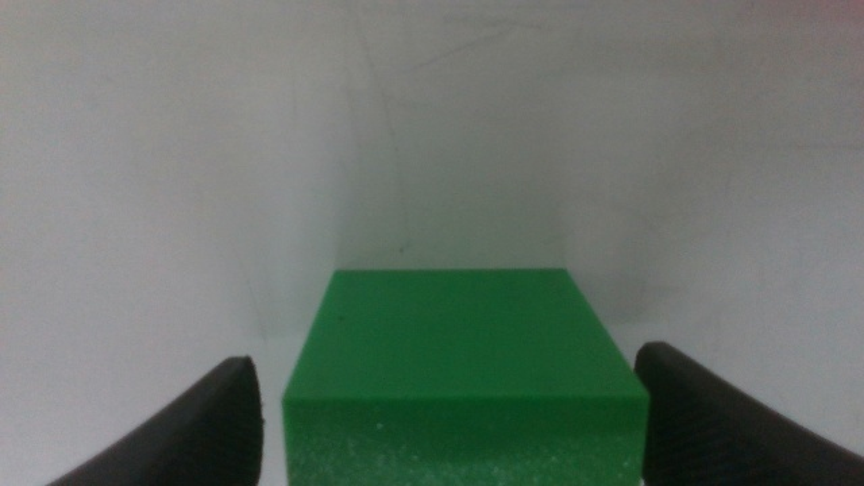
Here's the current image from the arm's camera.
| fingertip-to-green cube located at 466,353 distance | 2.5 cm. |
